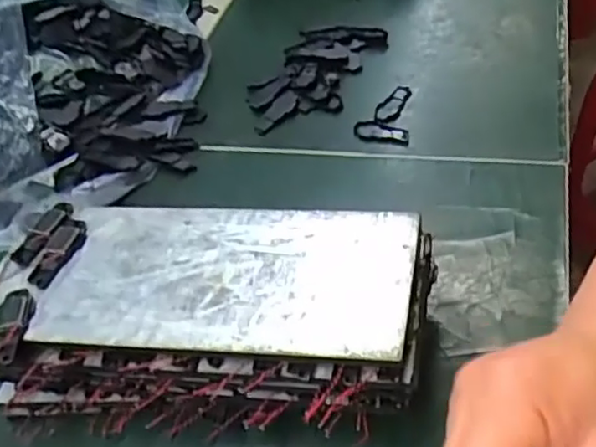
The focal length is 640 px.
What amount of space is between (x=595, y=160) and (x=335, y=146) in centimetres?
105.5

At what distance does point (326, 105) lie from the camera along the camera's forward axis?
1.533ft

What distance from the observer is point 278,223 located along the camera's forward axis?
1.050ft

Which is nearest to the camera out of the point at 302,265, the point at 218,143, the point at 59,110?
the point at 302,265

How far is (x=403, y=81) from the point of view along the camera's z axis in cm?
47.3

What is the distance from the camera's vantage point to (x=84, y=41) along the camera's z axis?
59.4 centimetres

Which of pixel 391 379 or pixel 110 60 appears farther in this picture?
pixel 110 60

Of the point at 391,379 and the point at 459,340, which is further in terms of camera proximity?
the point at 459,340

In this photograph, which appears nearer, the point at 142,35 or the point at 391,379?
the point at 391,379

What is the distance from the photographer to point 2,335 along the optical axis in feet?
1.01

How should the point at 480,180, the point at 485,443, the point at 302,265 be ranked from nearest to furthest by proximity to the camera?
the point at 485,443 < the point at 302,265 < the point at 480,180

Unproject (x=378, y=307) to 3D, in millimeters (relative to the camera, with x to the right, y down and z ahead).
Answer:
(35, 36, 275)

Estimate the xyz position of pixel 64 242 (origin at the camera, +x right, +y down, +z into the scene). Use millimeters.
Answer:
(-111, 9, 337)

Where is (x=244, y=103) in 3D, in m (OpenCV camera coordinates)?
(-0.038, -0.090, 0.493)

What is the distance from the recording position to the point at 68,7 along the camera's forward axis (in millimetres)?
625

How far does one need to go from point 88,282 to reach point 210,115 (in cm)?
20.2

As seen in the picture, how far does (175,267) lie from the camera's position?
0.32 metres

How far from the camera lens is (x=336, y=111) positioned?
0.46 m

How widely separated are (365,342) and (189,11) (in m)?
0.43

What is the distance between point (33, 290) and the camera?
0.33 meters

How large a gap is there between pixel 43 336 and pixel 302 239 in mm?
120

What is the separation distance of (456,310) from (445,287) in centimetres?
1.3

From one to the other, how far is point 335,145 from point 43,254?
19.1cm
